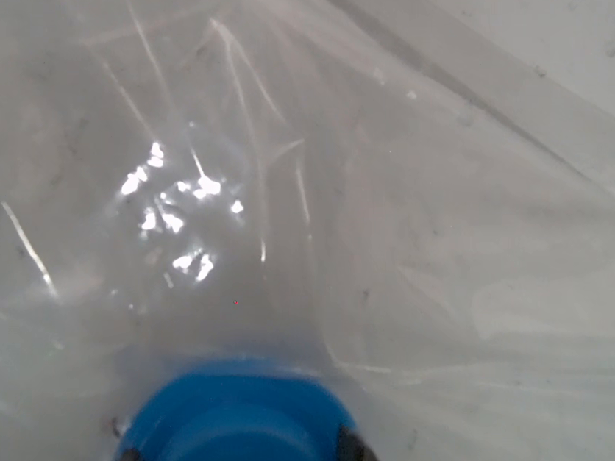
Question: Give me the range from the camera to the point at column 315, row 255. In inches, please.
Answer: Around 4.4 in

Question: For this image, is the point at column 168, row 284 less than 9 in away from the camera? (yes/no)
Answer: Yes

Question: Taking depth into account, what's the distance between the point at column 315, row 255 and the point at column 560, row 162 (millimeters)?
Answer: Around 66 mm

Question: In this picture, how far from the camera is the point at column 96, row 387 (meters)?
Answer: Around 0.099 m

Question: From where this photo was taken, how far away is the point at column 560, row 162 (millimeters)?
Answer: Around 131 mm

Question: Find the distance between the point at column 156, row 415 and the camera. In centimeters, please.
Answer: Around 9.8 cm

